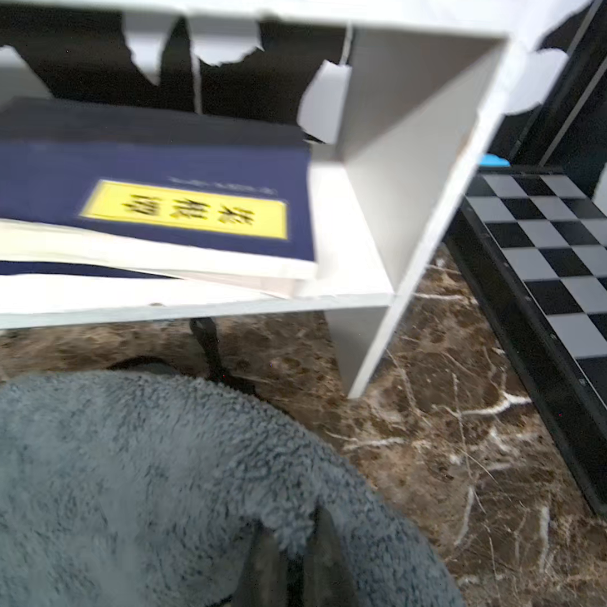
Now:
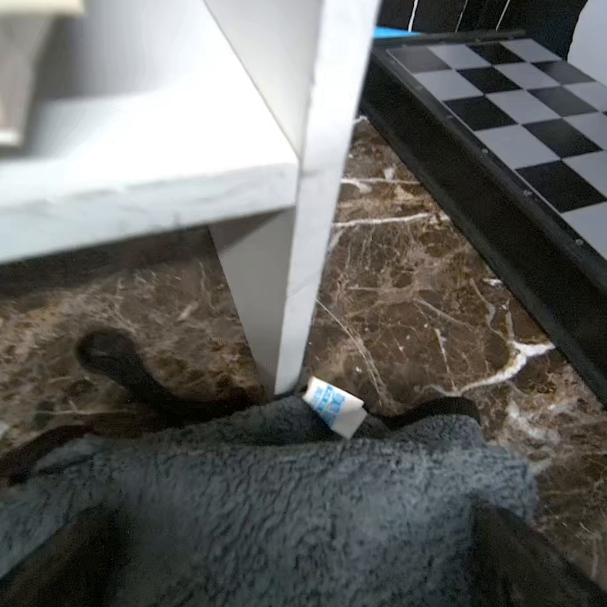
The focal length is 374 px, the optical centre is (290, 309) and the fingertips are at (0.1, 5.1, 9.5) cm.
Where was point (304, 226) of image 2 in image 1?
[393, 312]
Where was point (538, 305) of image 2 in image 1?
[525, 373]
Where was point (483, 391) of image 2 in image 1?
[476, 417]
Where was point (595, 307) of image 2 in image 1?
[556, 380]
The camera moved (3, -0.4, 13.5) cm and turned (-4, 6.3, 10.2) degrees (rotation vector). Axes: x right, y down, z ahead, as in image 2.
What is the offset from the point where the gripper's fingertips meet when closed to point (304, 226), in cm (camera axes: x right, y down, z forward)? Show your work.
Match in image 1: (393, 312)
Lens distortion: small, but non-square pixels can throw off triangulation
Depth ≈ 8.7 cm
Right of the camera = (x - centre x) × depth / focal length = (304 - 290) × 8.7 / 374 = 0.3 cm
Down from the camera = (y - centre y) × depth / focal length = (226 - 309) × 8.7 / 374 = -1.9 cm
Offset = (right, down, depth) - fingertips = (0.3, -1.9, 8.7) - (0.1, 5.1, 9.5) = (0.2, -7.0, -0.8) cm
Would the fingertips close on that exact spot? no
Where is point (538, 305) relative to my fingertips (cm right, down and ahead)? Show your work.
Match in image 1: (525, 373)
Lens distortion: small
Corrected for the turn = (525, 373) rotated by (4, -6.3, -10.2) degrees = (475, 307)
Parallax in x = 475 - 538 = -63 px
Pixels from centre = 475 - 290 = 185 px
Depth = (focal length × move right - pixels from centre × move ahead) / parallax = (374 × 3 - 185 × 13.5) / (-63) = (1122 - 2497.5) / (-63) = -1375.5 / (-63) = 21.8 cm
Right of the camera = (x - centre x) × depth / focal length = (538 - 290) × 21.8 / 374 = 14.5 cm
Down from the camera = (y - centre y) × depth / focal length = (305 - 309) × 21.8 / 374 = -0.2 cm
Offset = (right, down, depth) - fingertips = (14.5, -0.2, 21.8) - (0.1, 5.1, 9.5) = (14.4, -5.3, 12.3) cm
Would the fingertips close on that exact spot? no
